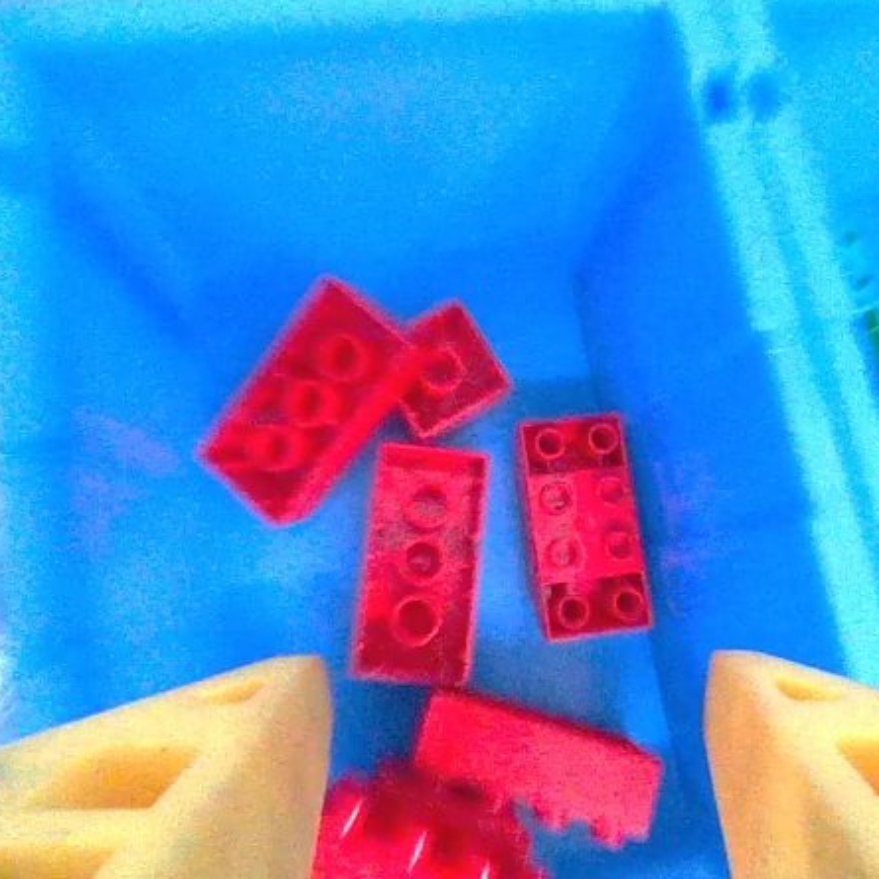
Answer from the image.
Estimate the red lego at x=575, y=771's real width, not how big it looks in the image. In centimeters, please. A rough figure will do.
Answer: 2 cm
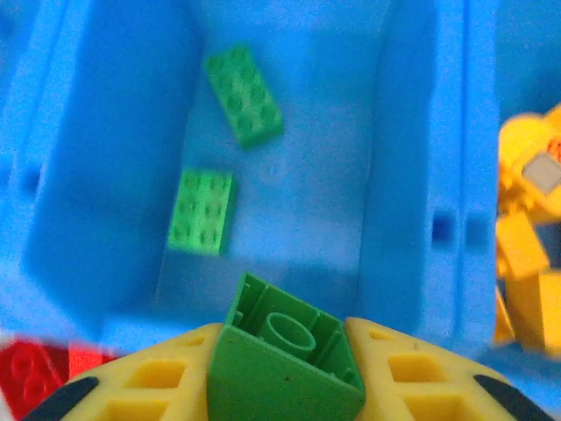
Estimate the green brick at x=202, y=218's real width, not how big it looks in the image. In centimeters, please. A rough figure will do.
Answer: 3 cm
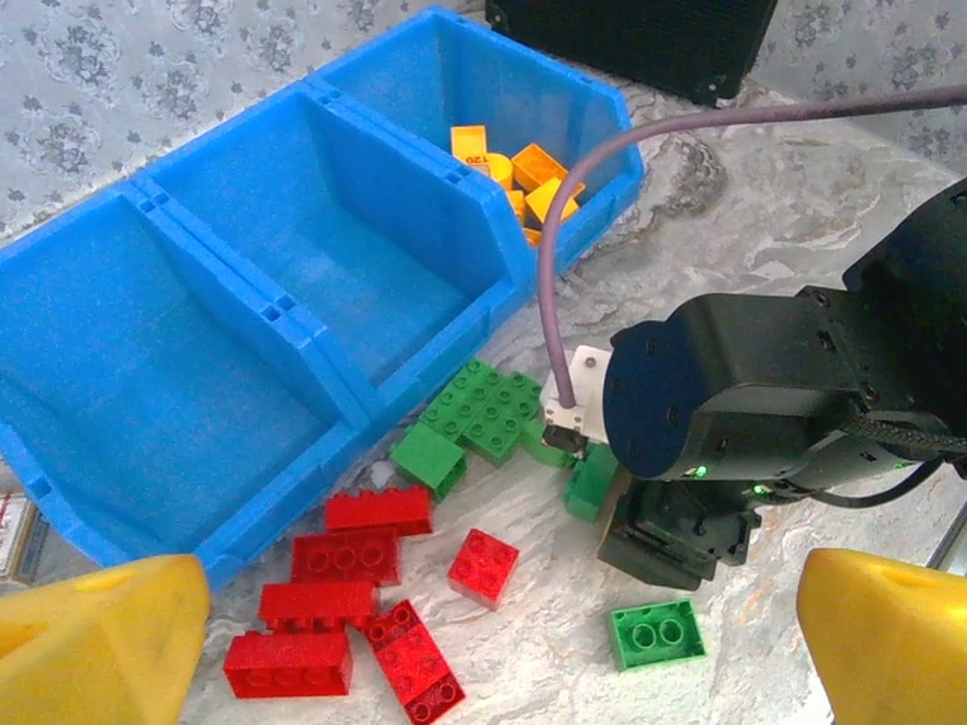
Estimate the small square red plastic brick at x=481, y=570's real width, not how big it looks in the image. In centimeters, please. A rough figure will do.
Answer: 3 cm
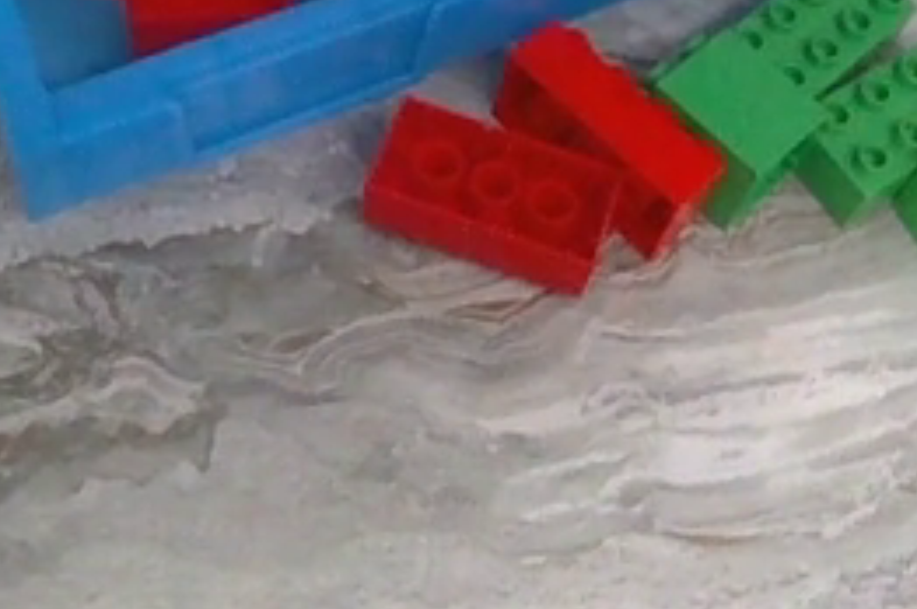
Estimate the small red plastic brick at x=498, y=197's real width, not how big it looks in the image. In centimeters, please. A rough figure will do.
Answer: 4 cm
